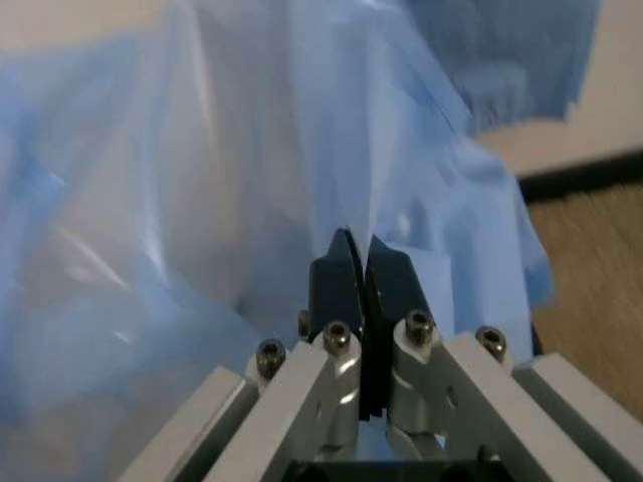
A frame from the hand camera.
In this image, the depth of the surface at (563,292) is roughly 43.5 cm.
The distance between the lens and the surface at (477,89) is 35.0 cm.
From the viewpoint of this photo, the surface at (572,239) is 46.1 cm away.
